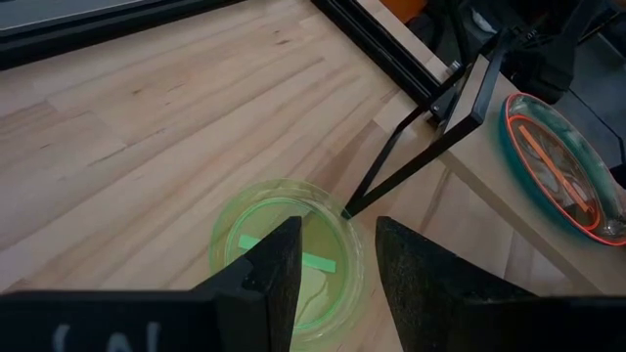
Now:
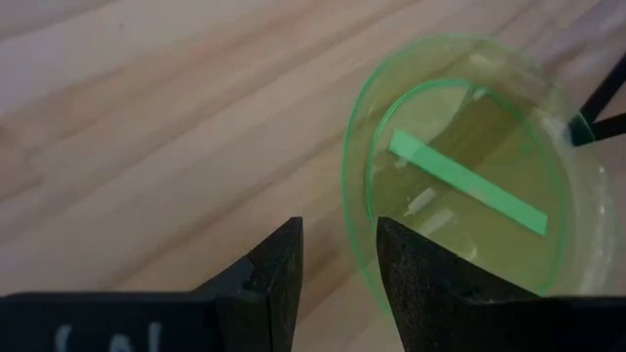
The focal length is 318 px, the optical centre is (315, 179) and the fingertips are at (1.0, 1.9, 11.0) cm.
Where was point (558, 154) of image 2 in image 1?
[337, 228]
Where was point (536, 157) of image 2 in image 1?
[325, 232]
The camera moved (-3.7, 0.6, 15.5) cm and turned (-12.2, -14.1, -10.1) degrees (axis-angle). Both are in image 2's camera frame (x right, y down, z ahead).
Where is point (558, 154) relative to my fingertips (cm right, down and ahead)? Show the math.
In image 1: (337, 228)
Lens distortion: small
Without the rotation = (337, 228) rotated by (12.2, 14.1, 10.1) degrees = (414, 171)
Parallax in x = 414 - 558 = -144 px
Pixels from centre = 414 - 315 = 99 px
Depth = (focal length · move right - pixels from centre · move ahead) / parallax = (318 · (-3.7) - 99 · 15.5) / (-144) = (-1176.6 - 1534.5) / (-144) = -2711.1 / (-144) = 18.8 cm
Right of the camera = (x - centre x) · depth / focal length = (558 - 315) · 18.8 / 318 = 14.4 cm
Down from the camera = (y - centre y) · depth / focal length = (154 - 179) · 18.8 / 318 = -1.5 cm
Offset = (right, down, depth) - fingertips = (14.4, -1.5, 18.8) - (1.0, 1.9, 11.0) = (13.4, -3.4, 7.8) cm
Is that point where the fingertips would close? no
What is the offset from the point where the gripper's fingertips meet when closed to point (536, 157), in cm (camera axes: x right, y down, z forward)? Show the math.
In image 1: (325, 232)
Lens distortion: small
Without the rotation = (325, 232) rotated by (12.2, 14.1, 10.1) degrees = (401, 172)
Parallax in x = 401 - 536 = -135 px
Pixels from centre = 401 - 315 = 86 px
Depth = (focal length · move right - pixels from centre · move ahead) / parallax = (318 · (-3.7) - 86 · 15.5) / (-135) = (-1176.6 - 1333) / (-135) = -2509.6 / (-135) = 18.6 cm
Right of the camera ≈ 13.1 cm
Down from the camera ≈ -1.3 cm
Offset = (right, down, depth) - fingertips = (13.1, -1.3, 18.6) - (1.0, 1.9, 11.0) = (12.1, -3.2, 7.6) cm
Is that point where the fingertips would close? no
